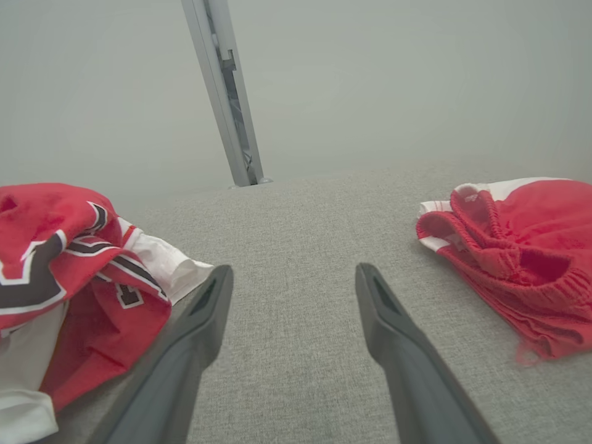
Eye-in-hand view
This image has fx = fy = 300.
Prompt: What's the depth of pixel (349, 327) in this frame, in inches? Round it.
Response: Roughly 8 inches.

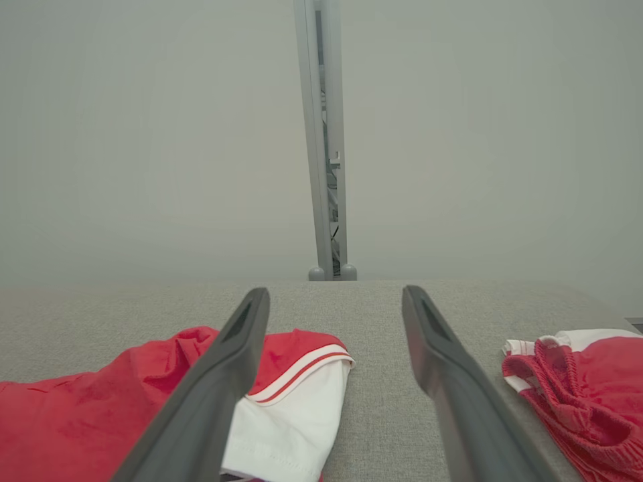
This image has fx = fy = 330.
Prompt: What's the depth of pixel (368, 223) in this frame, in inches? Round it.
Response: Roughly 30 inches.

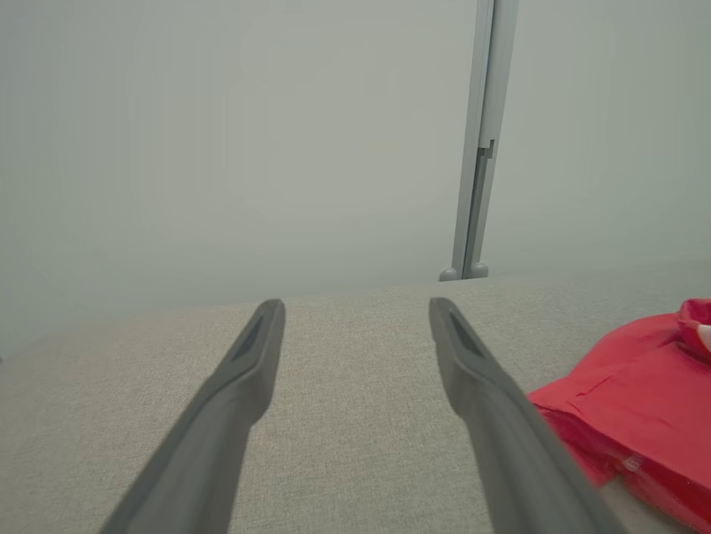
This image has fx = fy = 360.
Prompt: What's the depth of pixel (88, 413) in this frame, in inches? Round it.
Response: Roughly 12 inches.

